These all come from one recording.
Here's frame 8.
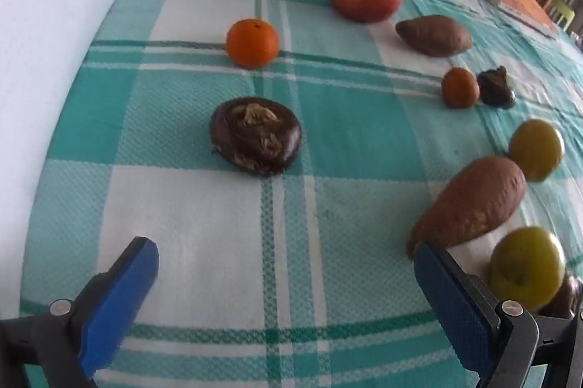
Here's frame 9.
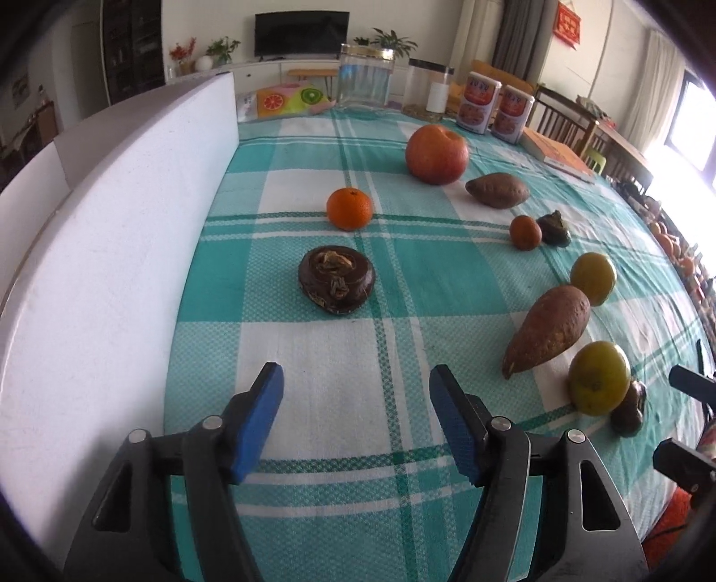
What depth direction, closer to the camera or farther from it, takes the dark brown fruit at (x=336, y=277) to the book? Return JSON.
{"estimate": "farther"}

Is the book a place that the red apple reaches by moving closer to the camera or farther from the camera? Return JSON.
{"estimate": "farther"}

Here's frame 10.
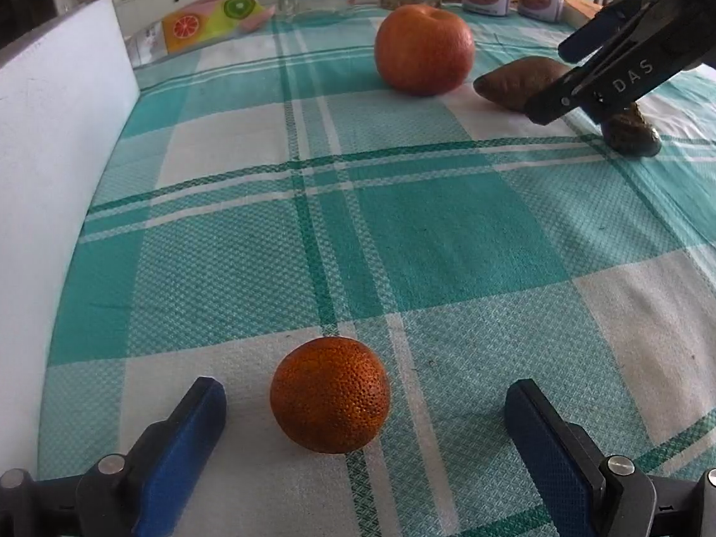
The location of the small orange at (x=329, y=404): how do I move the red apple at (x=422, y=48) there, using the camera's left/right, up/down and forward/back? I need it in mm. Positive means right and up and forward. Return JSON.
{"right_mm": -45, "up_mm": -171, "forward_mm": -117}

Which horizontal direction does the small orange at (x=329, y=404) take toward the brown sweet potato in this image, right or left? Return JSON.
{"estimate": "right"}

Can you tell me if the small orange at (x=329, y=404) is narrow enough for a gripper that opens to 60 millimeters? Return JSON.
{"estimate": true}

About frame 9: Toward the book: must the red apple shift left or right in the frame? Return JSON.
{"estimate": "right"}

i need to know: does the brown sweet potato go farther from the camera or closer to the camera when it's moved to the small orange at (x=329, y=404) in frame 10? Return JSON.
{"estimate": "closer"}

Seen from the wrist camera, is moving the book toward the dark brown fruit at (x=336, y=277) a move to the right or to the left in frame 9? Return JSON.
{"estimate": "left"}

